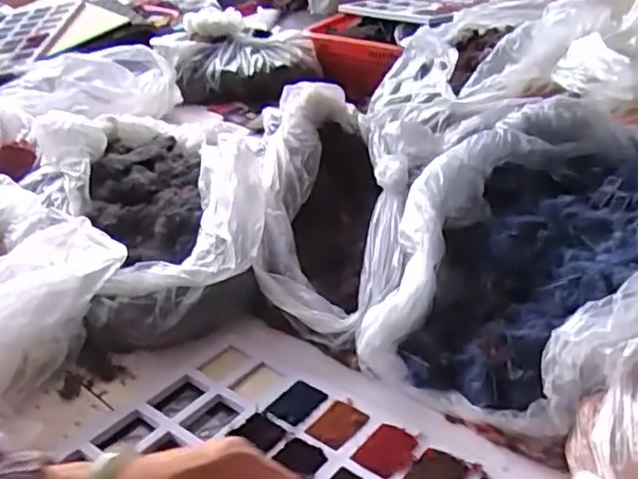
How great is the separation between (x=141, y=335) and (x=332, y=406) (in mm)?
232

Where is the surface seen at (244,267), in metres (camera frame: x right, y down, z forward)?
(-0.086, 0.032, 0.734)

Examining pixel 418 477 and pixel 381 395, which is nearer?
pixel 418 477

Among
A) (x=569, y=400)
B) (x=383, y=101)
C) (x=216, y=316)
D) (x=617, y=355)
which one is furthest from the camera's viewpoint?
(x=383, y=101)

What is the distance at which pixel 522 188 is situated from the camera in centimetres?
75.9

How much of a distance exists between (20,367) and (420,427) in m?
0.431

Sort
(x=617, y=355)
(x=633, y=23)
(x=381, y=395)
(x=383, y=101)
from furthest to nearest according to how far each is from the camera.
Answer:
1. (x=383, y=101)
2. (x=633, y=23)
3. (x=381, y=395)
4. (x=617, y=355)

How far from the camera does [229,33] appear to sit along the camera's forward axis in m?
1.676

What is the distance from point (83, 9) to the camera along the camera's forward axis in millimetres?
1875

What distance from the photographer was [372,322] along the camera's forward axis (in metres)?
0.648

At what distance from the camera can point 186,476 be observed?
33.1 centimetres

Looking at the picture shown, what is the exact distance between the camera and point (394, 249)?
728mm

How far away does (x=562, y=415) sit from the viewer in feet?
1.924

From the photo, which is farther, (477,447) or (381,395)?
(381,395)

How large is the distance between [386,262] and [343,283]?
0.068 metres

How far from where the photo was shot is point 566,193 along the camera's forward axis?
0.733m

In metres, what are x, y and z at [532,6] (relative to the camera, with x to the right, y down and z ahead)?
(0.440, -0.479, 1.305)

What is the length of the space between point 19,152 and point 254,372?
2.034ft

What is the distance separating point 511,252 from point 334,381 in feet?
0.788

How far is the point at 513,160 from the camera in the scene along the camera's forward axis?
2.579 feet

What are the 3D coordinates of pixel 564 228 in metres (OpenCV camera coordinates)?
(0.266, -0.012, 0.688)

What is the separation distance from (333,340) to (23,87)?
874 mm
